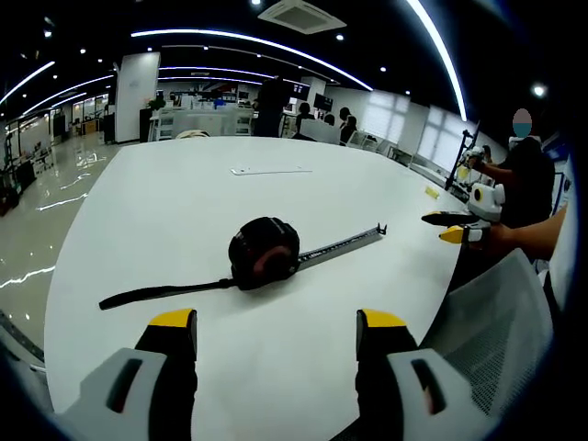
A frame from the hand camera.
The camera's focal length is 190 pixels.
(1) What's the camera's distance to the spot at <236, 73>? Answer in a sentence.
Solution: From the lens, the spot at <236, 73> is about 497.4 cm away.
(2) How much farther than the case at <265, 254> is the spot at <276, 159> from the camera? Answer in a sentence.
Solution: The distance from the camera to the spot at <276, 159> exceeds that to the case at <265, 254> by 52.8 cm.
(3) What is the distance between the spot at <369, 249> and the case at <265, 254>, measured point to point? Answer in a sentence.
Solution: Taking depth into account, the spot at <369, 249> and the case at <265, 254> are 24.0 cm apart.
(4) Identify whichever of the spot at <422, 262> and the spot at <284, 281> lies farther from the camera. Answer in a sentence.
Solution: Of the spot at <422, 262> and the spot at <284, 281>, the more remote from the camera is the spot at <422, 262>.
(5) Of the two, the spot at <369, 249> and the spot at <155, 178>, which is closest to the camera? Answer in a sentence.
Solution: Depth-wise, of the spot at <369, 249> and the spot at <155, 178>, the nearer is the spot at <369, 249>.
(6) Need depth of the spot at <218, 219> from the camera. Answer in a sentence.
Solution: The camera is separated from the spot at <218, 219> by 34.1 cm.
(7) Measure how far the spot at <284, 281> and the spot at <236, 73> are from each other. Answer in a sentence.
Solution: Going straight from the spot at <284, 281> to the spot at <236, 73> covers 727.3 cm.
